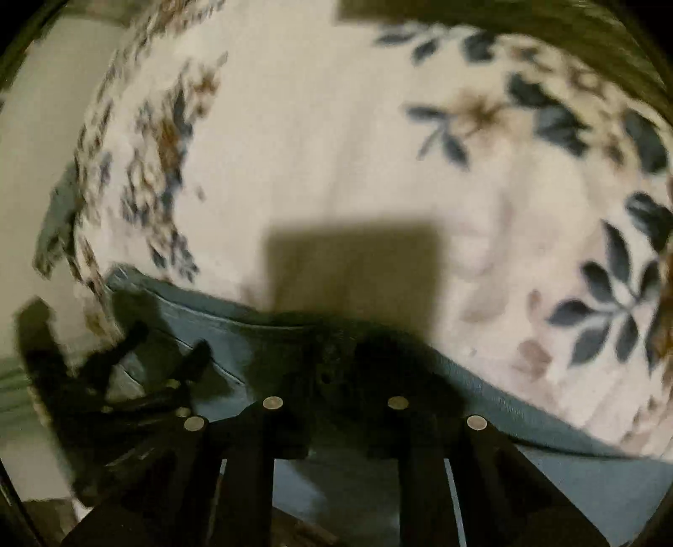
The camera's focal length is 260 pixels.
The actual distance between the spot at pixel (236, 71) and the spot at pixel (375, 135) is close to 157 millimetres.
The camera is separated from the spot at pixel (144, 208) by 231 millimetres.
When the spot at pixel (236, 71) and the spot at pixel (131, 301) are compared by distance to the camera, the closer is the spot at pixel (236, 71).
